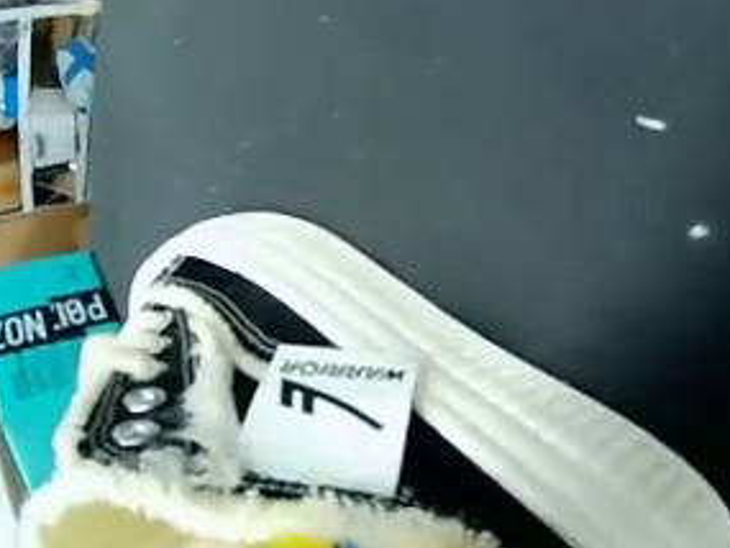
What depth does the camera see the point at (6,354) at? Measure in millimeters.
430 mm

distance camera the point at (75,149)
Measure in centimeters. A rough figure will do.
221 cm

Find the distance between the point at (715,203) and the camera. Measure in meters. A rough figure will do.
0.09 m

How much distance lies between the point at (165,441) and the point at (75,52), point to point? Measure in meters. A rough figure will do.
2.46 m

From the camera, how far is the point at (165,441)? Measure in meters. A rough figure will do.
0.13 m

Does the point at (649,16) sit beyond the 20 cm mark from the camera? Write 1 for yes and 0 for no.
0

